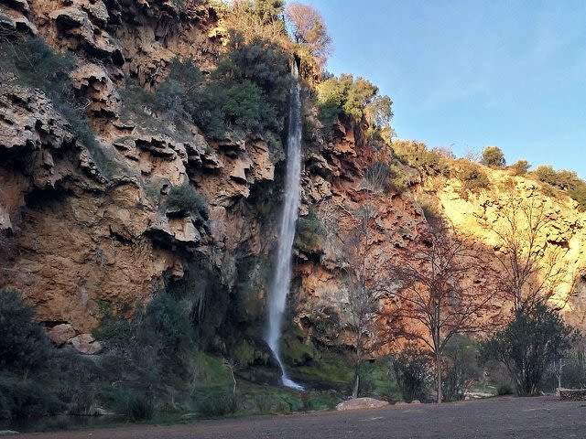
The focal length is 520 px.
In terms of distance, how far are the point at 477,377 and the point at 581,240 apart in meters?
25.7

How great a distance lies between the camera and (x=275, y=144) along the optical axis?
32.6 metres

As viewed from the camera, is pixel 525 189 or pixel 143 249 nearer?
pixel 143 249

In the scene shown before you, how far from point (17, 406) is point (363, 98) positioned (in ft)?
110

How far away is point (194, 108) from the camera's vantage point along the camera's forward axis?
28.8 metres

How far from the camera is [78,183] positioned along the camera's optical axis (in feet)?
71.8

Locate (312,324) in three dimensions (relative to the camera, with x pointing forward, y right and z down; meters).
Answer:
(34.89, 1.33, 7.05)

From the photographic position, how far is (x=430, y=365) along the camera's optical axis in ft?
67.4

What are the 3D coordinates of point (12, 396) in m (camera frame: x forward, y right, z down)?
(13.73, -7.38, 4.66)

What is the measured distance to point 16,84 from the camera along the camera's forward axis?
19269 mm

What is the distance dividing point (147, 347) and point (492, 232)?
3693cm

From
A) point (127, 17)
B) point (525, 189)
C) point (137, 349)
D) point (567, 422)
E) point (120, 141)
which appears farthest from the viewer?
point (525, 189)

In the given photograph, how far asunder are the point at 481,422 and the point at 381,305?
29434 mm

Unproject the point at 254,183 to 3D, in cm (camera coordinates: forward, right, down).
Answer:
(3113, -233, -217)

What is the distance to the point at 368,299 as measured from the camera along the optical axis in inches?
977

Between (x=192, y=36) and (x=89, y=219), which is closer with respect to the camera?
(x=89, y=219)

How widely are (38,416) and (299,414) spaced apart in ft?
23.1

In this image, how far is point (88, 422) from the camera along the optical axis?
1339cm

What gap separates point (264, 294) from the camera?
3256 centimetres

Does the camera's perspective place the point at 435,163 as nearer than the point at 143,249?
No

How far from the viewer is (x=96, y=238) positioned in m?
22.4

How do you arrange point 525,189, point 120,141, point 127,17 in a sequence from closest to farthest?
point 120,141
point 127,17
point 525,189

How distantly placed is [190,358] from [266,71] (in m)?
18.6
